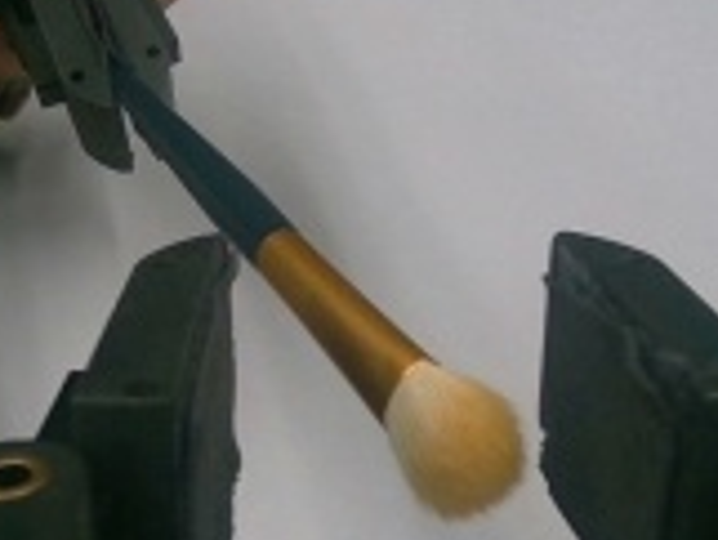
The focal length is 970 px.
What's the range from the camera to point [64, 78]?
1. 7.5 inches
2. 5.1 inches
1

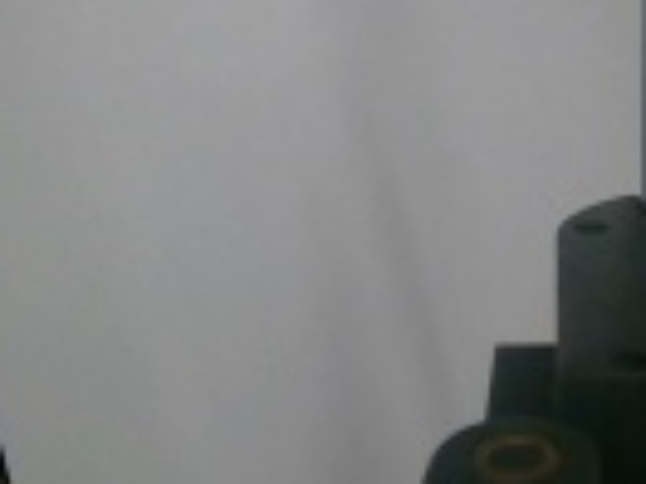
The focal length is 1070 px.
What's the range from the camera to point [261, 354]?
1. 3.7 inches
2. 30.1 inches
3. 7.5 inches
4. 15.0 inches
3

